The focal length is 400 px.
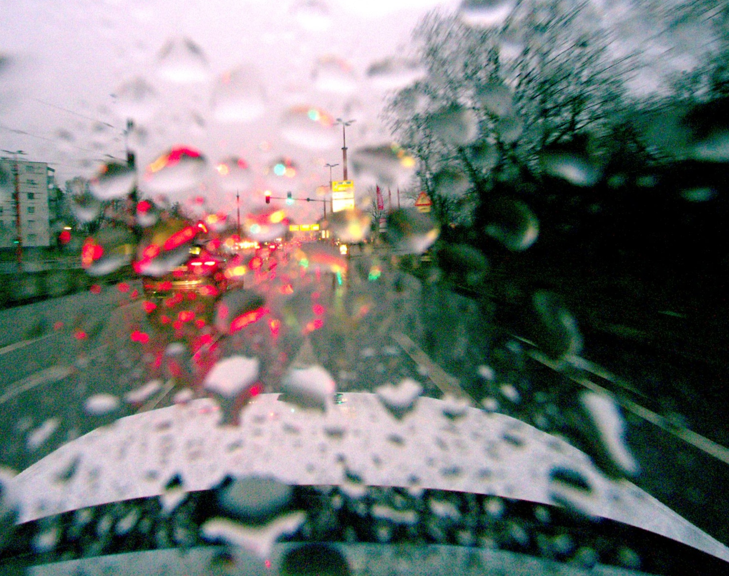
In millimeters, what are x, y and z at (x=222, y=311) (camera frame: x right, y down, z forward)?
(-3091, 508, 8496)

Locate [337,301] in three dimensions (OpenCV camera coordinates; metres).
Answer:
(-2.71, 1.15, 38.57)

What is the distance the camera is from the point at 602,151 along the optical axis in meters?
16.0

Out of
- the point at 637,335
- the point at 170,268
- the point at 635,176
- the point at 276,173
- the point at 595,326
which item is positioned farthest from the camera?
the point at 276,173

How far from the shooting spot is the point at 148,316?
813 cm

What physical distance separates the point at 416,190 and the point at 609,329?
14.0 m

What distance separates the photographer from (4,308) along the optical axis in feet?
28.6

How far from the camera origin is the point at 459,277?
48.2 ft

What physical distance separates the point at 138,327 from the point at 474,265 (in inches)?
555

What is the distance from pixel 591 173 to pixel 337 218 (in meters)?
25.5

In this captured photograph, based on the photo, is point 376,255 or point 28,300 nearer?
point 28,300

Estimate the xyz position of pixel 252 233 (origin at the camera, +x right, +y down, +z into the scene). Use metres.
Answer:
(-21.91, -10.46, 75.36)

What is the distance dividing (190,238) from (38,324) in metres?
3.28

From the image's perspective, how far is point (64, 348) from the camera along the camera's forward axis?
18.0 ft

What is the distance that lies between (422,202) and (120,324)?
1506 centimetres

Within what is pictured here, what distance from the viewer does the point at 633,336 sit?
6425 mm

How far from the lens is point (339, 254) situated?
119 feet

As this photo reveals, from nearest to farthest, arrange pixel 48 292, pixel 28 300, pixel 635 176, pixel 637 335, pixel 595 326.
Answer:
pixel 637 335 → pixel 595 326 → pixel 28 300 → pixel 48 292 → pixel 635 176

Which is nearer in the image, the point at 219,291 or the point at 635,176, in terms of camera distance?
the point at 219,291

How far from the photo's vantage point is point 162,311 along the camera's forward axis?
816 cm

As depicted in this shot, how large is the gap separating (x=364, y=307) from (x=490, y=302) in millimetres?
28319

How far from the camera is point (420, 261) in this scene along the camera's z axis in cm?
2377

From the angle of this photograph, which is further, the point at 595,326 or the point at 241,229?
the point at 241,229
